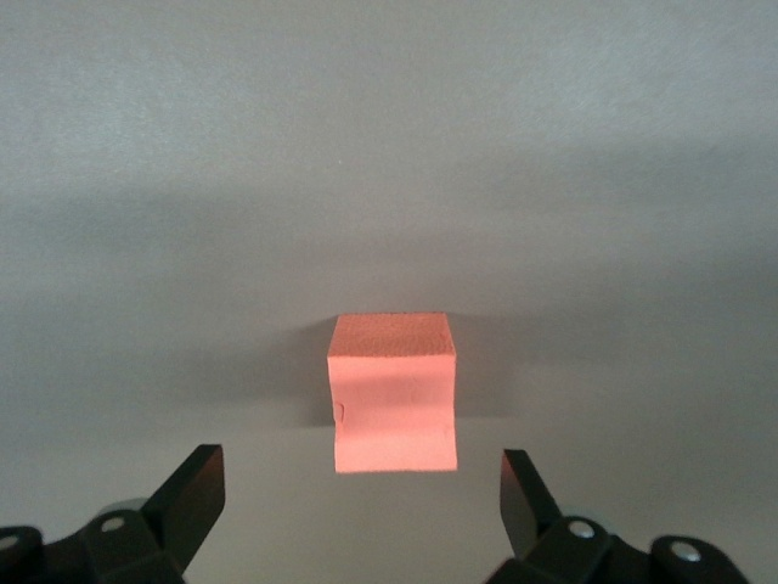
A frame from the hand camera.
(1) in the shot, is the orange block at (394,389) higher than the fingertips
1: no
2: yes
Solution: 2
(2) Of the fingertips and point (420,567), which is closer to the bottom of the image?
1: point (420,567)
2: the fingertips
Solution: 1
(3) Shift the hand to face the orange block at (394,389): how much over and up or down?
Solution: right: 1.1 cm and up: 1.5 cm
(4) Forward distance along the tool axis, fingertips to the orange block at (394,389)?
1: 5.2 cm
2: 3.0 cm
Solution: 1
